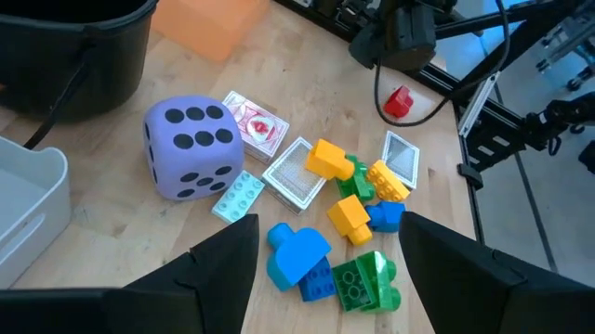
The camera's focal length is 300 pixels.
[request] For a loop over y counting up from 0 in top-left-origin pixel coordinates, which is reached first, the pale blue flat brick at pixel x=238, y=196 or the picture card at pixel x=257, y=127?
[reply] the picture card
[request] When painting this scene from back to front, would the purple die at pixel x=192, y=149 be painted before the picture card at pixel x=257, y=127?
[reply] no
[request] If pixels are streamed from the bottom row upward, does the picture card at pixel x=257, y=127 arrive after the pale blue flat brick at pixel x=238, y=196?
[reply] yes
